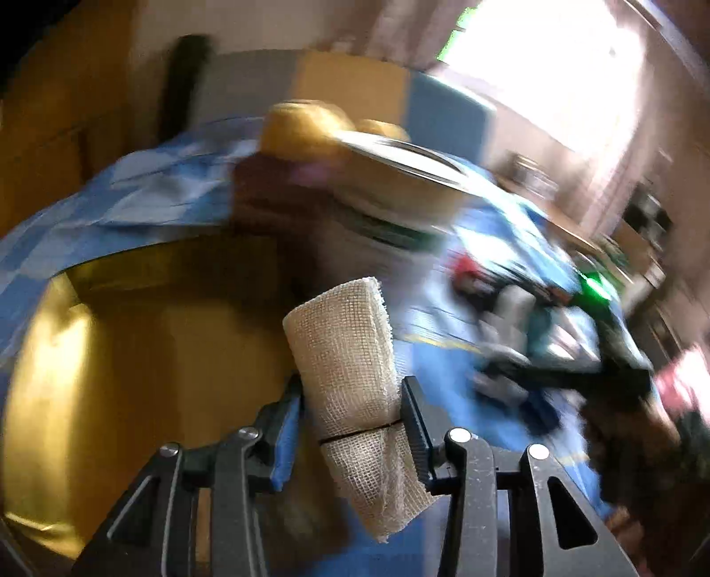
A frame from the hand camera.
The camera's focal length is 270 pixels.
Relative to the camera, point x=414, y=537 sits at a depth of 13.6 cm.
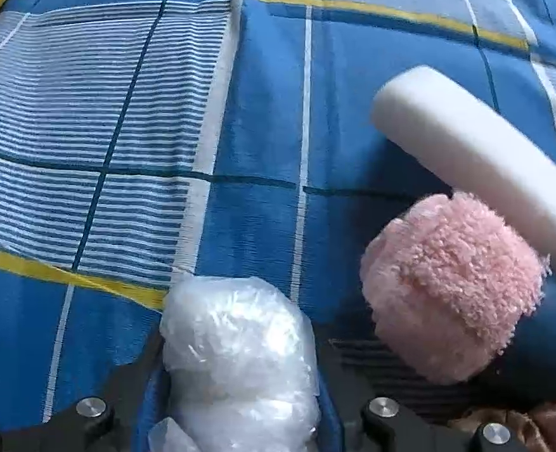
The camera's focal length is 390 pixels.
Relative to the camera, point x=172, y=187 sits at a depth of 14.0 cm.
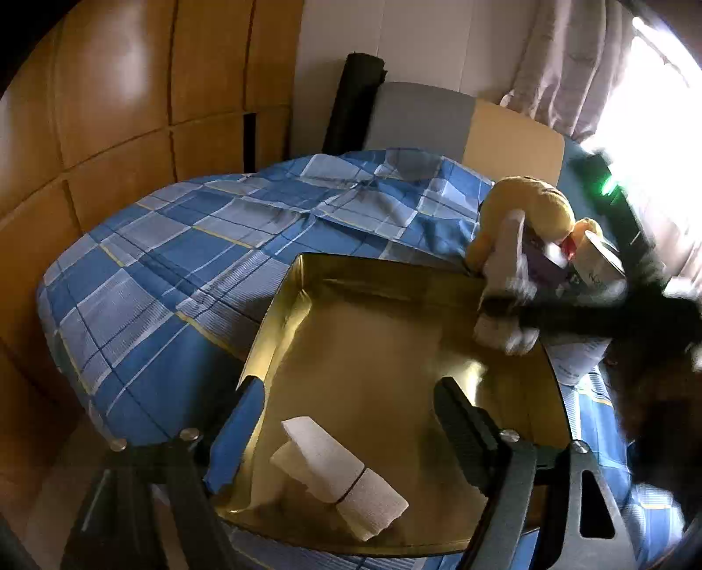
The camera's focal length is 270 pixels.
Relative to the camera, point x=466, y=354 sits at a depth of 27.5 cm.
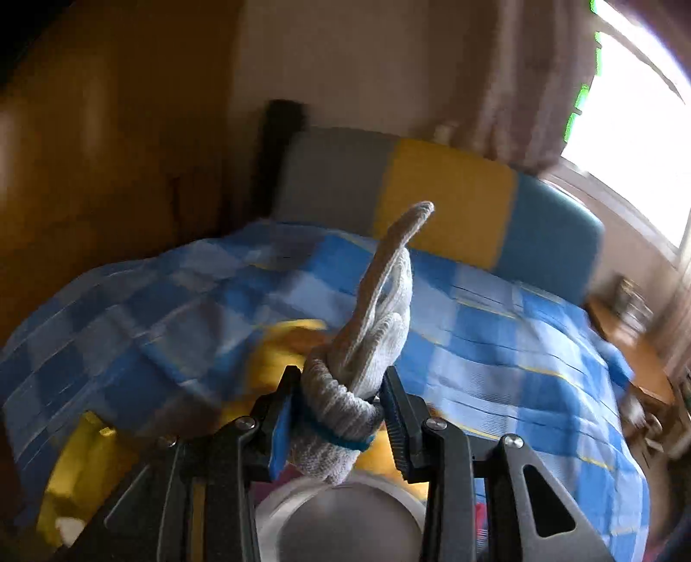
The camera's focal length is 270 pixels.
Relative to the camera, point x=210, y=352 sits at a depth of 41.4 cm.
